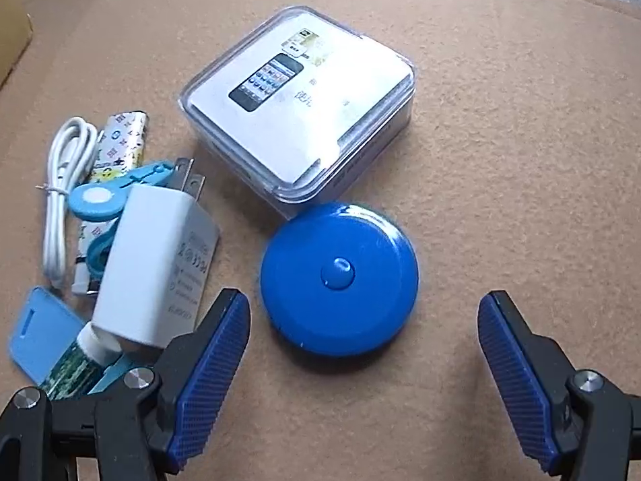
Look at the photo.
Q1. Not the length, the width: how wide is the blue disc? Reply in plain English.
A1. Approximately 0.049 m.

